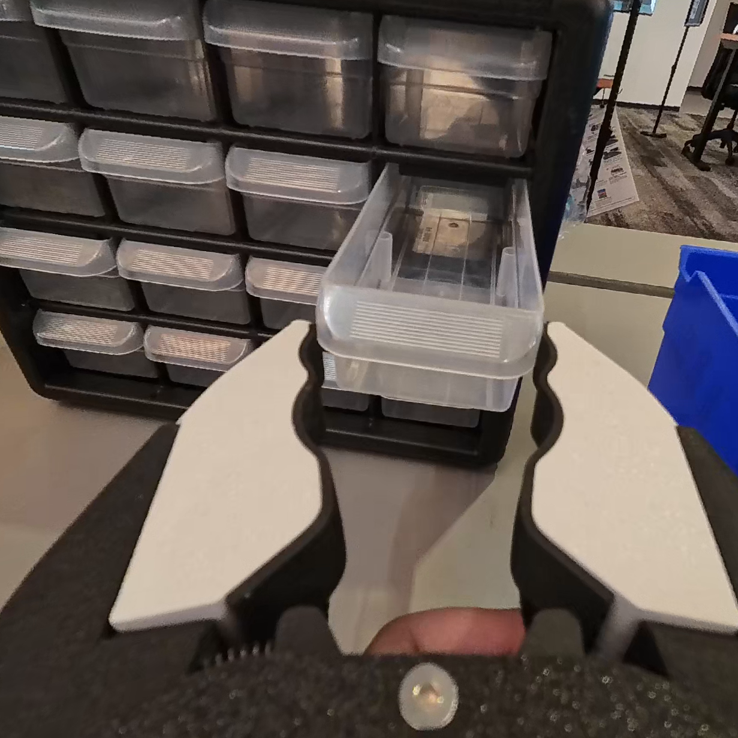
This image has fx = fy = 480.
Of the black cabinet at pixel (574, 86) and the spot at pixel (150, 665), the one with the larger depth is the black cabinet at pixel (574, 86).
Comparing the spot at pixel (108, 352) with the spot at pixel (380, 627), the nearer to the camera is the spot at pixel (380, 627).
Comparing the spot at pixel (262, 385) and the spot at pixel (134, 316), the smaller distance from the camera belongs to the spot at pixel (262, 385).
The camera depth at the spot at pixel (396, 519) is 238mm.
The distance between the camera and the spot at pixel (261, 282) comes out to 221mm.
The spot at pixel (134, 316) and the black cabinet at pixel (574, 86) are 225mm apart.
